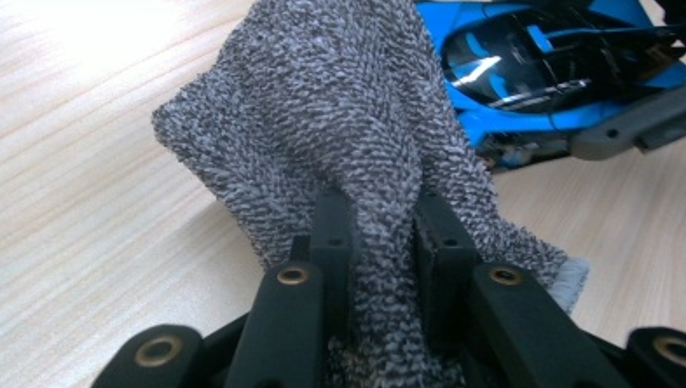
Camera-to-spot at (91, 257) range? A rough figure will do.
15 centimeters

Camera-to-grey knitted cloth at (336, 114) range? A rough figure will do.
9 centimeters

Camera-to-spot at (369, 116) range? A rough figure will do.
9 centimeters

